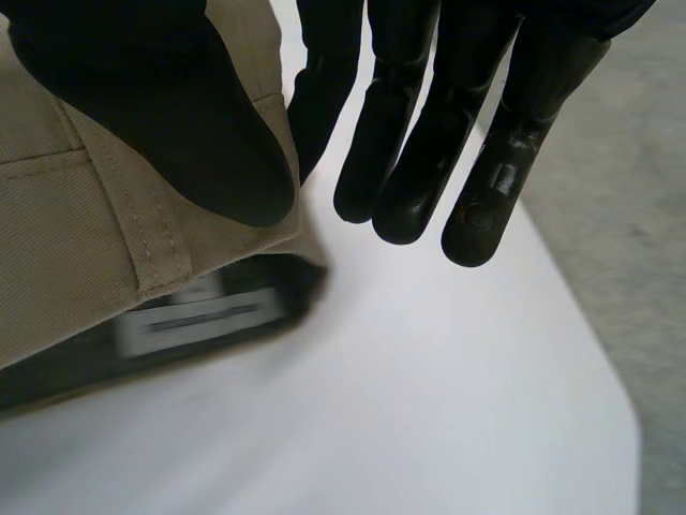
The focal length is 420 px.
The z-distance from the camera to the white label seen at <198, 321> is 18.1 centimetres.
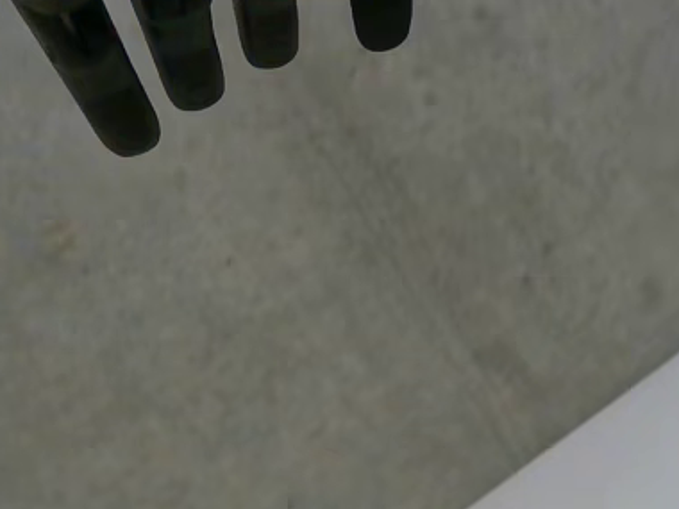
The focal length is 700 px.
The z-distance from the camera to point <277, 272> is 65.4 centimetres.
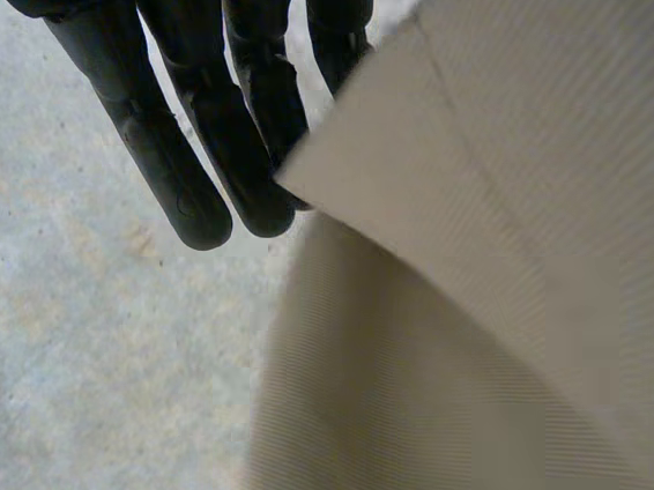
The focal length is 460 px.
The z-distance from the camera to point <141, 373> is 48.5 centimetres.
